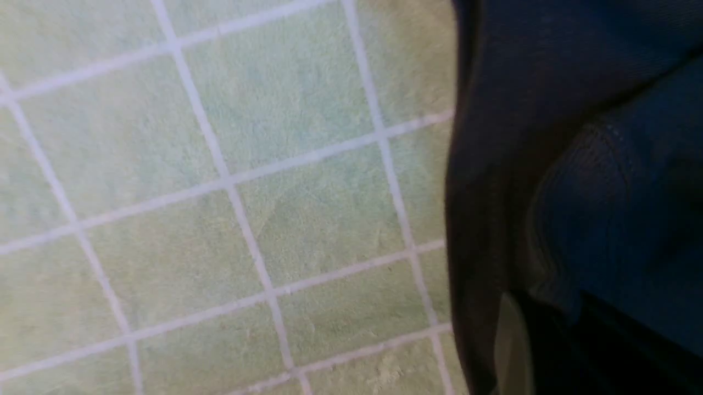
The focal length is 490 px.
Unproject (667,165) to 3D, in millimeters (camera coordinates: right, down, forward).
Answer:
(92, -11, 146)

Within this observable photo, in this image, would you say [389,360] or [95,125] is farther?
[389,360]

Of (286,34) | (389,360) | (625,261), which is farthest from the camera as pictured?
(389,360)

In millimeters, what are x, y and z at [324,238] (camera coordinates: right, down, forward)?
(-9, 11, 158)

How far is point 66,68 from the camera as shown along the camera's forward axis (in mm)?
134

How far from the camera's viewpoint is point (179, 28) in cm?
13.2

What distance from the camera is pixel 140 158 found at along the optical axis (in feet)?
0.474

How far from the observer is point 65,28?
13.0 centimetres

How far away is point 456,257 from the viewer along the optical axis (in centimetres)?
15.8

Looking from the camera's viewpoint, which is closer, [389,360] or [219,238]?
[219,238]

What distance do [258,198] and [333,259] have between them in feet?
0.102

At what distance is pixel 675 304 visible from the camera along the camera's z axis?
15.9 centimetres

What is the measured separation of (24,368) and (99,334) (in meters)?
0.029

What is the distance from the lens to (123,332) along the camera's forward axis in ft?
0.537

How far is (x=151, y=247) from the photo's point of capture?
0.507ft

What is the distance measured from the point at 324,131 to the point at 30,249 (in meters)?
0.097

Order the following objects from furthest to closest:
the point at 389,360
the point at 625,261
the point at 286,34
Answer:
the point at 389,360 > the point at 625,261 > the point at 286,34

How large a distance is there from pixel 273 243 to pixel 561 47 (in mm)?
102

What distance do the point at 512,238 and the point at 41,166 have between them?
0.463 ft

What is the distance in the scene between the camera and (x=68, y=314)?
0.160 m

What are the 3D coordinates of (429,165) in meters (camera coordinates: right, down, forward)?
(0.023, -0.012, 0.152)

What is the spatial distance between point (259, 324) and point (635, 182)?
12.5 centimetres
